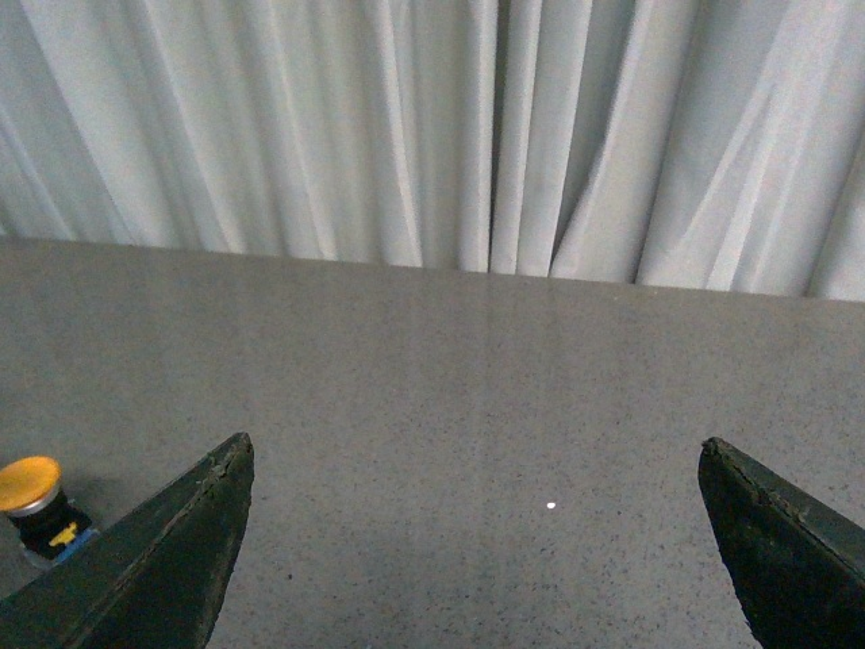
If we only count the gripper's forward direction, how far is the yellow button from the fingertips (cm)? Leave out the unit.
15.0

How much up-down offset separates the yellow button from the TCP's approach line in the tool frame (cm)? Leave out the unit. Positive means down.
+16.2

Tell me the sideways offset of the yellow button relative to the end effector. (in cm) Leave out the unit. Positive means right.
-24.5

